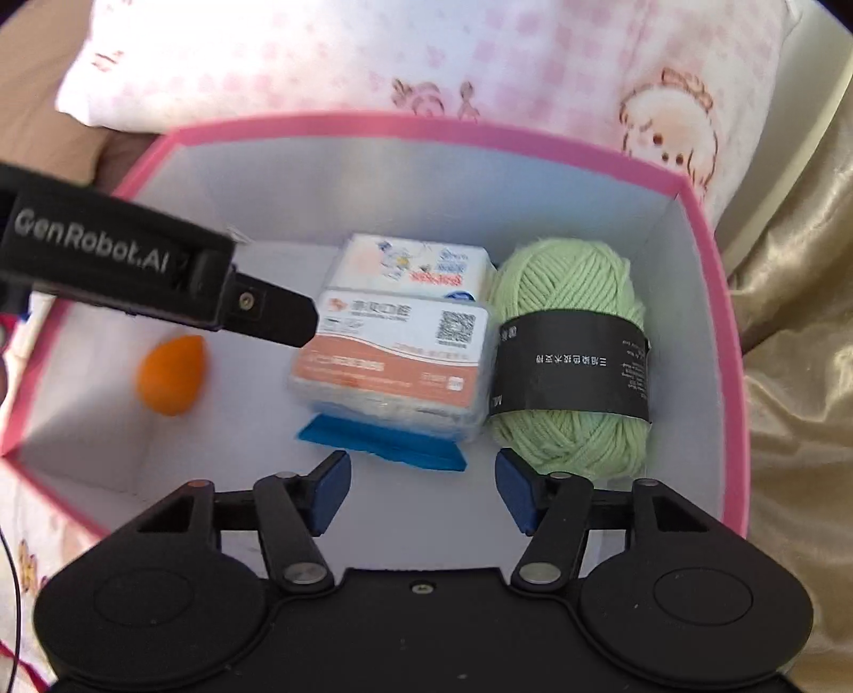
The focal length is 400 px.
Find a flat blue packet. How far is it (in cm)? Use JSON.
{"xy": [384, 440], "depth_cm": 18.3}
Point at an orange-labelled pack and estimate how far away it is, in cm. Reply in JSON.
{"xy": [392, 368], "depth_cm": 16.1}
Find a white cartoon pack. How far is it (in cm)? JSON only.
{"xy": [411, 264], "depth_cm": 20.1}
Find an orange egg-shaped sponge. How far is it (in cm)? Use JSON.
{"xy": [171, 375], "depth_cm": 19.1}
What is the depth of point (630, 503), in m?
0.08
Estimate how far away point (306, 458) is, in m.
0.20
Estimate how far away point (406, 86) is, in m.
0.22
